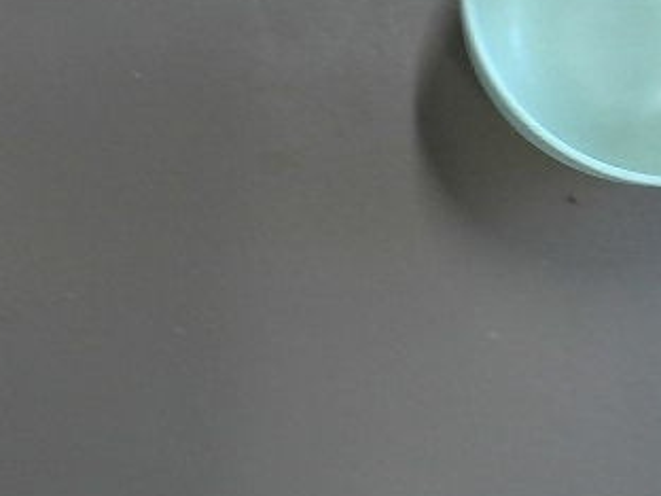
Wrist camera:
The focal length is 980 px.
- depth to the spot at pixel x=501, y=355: 14.2 in
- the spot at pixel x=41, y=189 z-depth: 14.0 in
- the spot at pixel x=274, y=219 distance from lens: 14.2 in
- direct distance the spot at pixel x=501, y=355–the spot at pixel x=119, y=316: 5.5 in
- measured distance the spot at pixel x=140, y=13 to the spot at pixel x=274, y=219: 3.7 in
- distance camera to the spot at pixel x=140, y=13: 14.4 in
